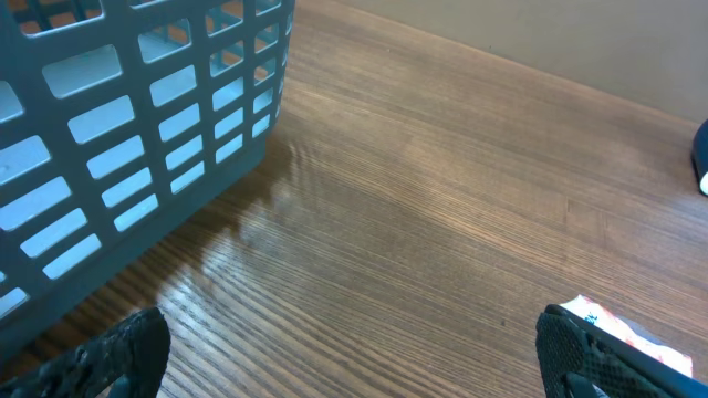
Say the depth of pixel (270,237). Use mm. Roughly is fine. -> 268
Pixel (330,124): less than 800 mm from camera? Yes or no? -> yes
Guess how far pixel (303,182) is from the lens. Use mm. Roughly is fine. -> 310
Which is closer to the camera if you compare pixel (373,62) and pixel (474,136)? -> pixel (474,136)
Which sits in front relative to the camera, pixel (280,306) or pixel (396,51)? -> pixel (280,306)
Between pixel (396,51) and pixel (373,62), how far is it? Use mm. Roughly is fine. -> 54
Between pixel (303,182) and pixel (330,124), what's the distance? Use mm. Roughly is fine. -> 88
